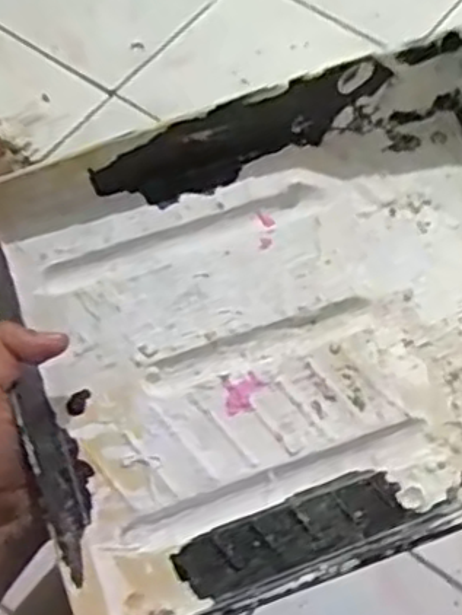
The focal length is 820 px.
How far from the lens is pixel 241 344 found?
1.650 ft

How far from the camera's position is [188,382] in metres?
0.49

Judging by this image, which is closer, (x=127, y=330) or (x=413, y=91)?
(x=127, y=330)

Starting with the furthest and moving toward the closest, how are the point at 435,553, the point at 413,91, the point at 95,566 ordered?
1. the point at 435,553
2. the point at 413,91
3. the point at 95,566

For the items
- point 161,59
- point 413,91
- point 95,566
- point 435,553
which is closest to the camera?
point 95,566

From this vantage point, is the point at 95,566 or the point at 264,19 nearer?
the point at 95,566

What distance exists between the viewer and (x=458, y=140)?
1.882 ft

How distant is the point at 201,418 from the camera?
478mm

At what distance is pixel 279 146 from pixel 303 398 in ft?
0.59

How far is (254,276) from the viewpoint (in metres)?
0.52

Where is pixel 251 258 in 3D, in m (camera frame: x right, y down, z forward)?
(0.014, -0.030, 0.529)

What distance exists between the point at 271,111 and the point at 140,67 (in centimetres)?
86.2

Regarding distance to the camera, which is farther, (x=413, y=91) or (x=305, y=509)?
(x=413, y=91)

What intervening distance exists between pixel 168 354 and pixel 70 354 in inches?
2.25

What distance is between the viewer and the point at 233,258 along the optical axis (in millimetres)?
532

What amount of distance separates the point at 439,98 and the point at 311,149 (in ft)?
0.31

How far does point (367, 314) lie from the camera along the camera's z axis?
50.9cm

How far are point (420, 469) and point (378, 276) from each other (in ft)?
0.43

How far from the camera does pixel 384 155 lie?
1.873ft

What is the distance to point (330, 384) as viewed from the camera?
48.3 cm

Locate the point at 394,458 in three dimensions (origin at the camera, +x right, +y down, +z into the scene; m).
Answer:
(0.094, 0.087, 0.462)

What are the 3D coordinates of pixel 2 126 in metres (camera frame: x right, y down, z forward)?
(-0.329, -0.262, 1.296)

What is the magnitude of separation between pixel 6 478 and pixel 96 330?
10.2 centimetres
